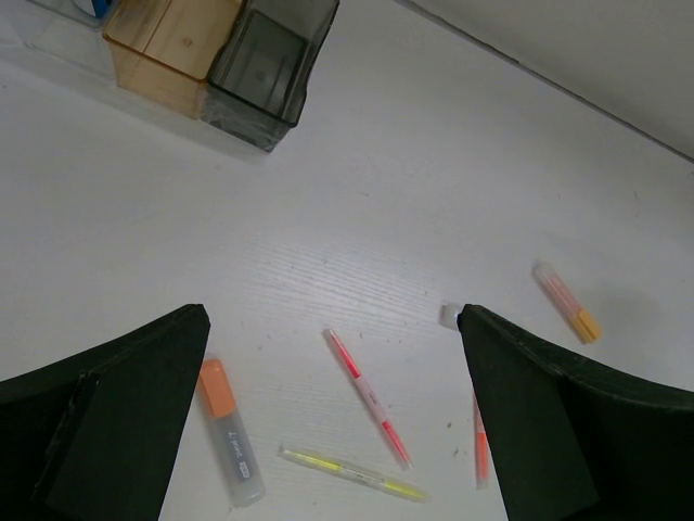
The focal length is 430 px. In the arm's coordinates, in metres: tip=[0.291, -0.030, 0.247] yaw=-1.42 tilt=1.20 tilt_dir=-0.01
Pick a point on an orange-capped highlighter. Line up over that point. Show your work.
Orange-capped highlighter: at (244, 477)
Where the gripper would land: (235, 357)
Error right in the picture: about 0.013 m
Error up in the picture: about -0.094 m
Picture right, in the arm's axes = (cos(yaw), sin(yaw)) = (cos(-1.42), sin(-1.42)) = (0.150, -0.989)
Picture up, in the arm's axes = (-sin(yaw), cos(yaw)) = (0.989, 0.150)
Move = error right * picture right + error up * picture up = 0.013 * (0.150, -0.989) + (-0.094) * (0.989, 0.150) = (-0.091, -0.027) m
Target = tip + move = (0.291, -0.030) + (-0.091, -0.027) = (0.200, -0.057) m
Length of the move = sqrt((-0.091)^2 + (-0.027)^2) = 0.095 m
Lined up to begin with (within 0.02 m)? 0.095 >= 0.02, so no
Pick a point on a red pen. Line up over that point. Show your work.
Red pen: at (372, 402)
Where the gripper would land: (235, 357)
Error right in the picture: about 0.127 m
Error up in the picture: about -0.037 m
Picture right, in the arm's axes = (cos(yaw), sin(yaw)) = (cos(-1.42), sin(-1.42)) = (0.150, -0.989)
Picture up, in the arm's axes = (-sin(yaw), cos(yaw)) = (0.989, 0.150)
Move = error right * picture right + error up * picture up = 0.127 * (0.150, -0.989) + (-0.037) * (0.989, 0.150) = (-0.018, -0.131) m
Target = tip + move = (0.291, -0.030) + (-0.018, -0.131) = (0.273, -0.161) m
Length of the move = sqrt((-0.018)^2 + (-0.131)^2) = 0.132 m
Lined up to begin with (within 0.02 m)? 0.132 >= 0.02, so no
